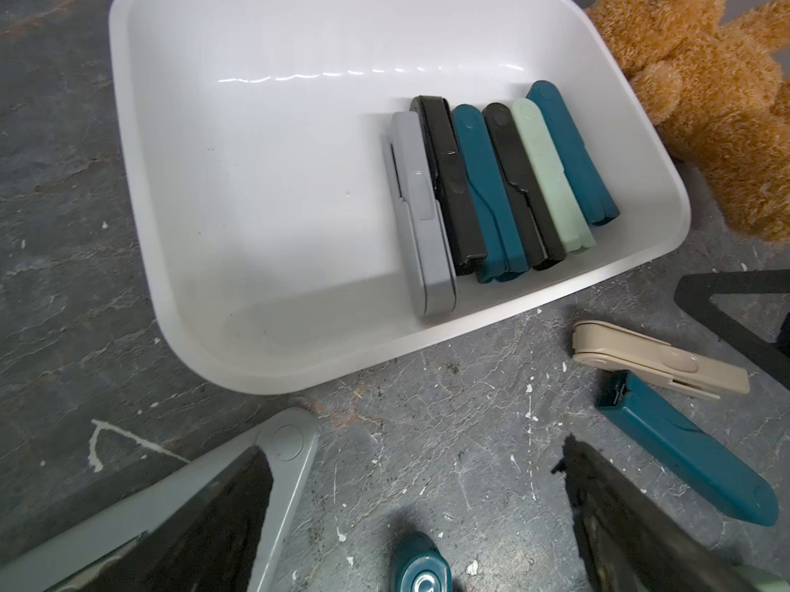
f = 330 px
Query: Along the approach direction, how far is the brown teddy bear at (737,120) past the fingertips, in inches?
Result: 10.8 in
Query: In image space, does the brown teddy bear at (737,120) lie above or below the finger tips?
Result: Above
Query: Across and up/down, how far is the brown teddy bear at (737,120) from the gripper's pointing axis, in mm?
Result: Right by 295 mm and up by 76 mm
